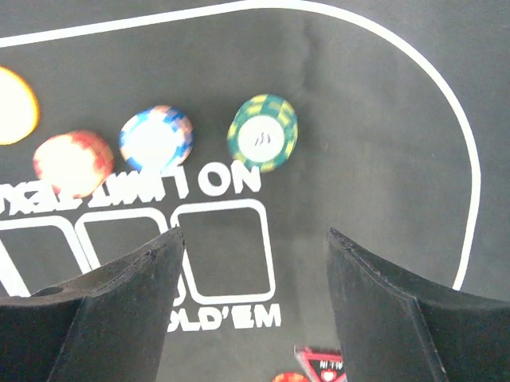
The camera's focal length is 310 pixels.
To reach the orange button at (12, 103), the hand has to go left.
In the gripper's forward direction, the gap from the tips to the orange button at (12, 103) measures 3.8 in.
